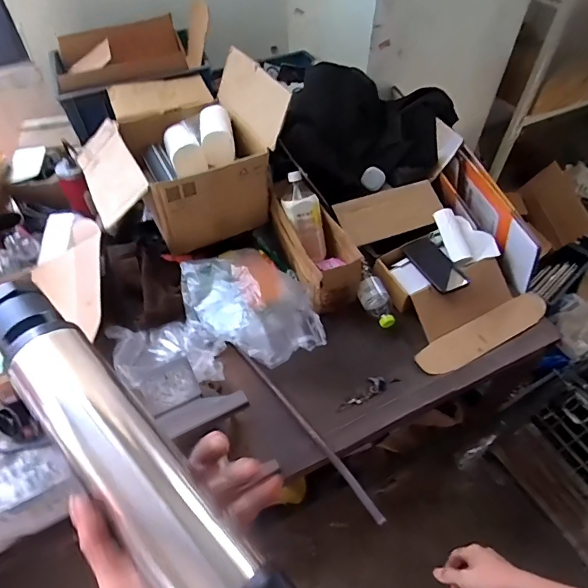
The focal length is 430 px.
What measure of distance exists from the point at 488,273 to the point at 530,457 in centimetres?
58.3

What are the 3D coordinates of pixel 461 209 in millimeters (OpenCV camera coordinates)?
(428, -217, 1101)

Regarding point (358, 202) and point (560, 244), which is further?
point (560, 244)

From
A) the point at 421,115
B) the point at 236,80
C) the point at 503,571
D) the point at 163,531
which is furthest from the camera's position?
the point at 421,115

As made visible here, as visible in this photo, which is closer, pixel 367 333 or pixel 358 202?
pixel 367 333

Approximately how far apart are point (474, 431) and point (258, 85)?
1.264m

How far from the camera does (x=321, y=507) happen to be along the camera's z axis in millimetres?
1404

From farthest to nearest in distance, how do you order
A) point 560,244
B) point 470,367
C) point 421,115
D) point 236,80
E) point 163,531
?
point 560,244 → point 421,115 → point 236,80 → point 470,367 → point 163,531

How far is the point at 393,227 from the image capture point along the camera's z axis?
3.535 ft

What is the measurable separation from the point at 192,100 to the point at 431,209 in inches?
25.81

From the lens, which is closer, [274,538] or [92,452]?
[92,452]

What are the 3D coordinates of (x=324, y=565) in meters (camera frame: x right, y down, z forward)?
(0.098, 0.864, 1.370)

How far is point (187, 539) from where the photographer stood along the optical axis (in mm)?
275

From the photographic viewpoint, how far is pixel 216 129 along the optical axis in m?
1.000

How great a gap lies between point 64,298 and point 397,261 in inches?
29.53

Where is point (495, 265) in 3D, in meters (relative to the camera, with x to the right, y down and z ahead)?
(0.478, -0.068, 1.024)

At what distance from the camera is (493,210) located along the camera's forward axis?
1078 mm

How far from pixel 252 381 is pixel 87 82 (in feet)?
2.820

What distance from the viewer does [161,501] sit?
287mm

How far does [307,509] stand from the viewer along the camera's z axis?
1412mm

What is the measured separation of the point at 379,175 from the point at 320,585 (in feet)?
4.094

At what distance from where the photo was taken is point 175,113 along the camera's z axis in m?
1.067

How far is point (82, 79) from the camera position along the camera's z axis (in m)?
1.081
